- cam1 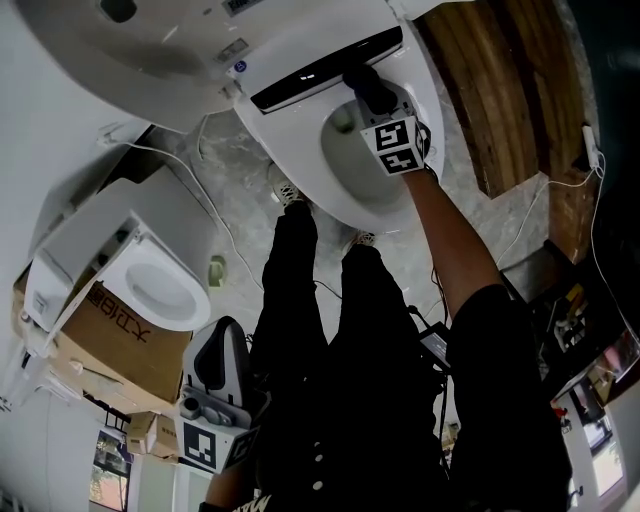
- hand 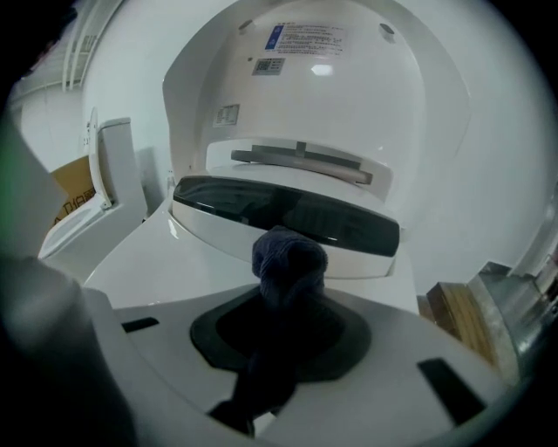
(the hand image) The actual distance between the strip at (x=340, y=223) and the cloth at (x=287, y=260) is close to 65 millimeters.
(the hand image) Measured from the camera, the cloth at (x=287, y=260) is 91 millimeters away.
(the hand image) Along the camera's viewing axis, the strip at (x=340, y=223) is 120 millimeters out.
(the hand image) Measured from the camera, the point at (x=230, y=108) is 180 millimeters away.
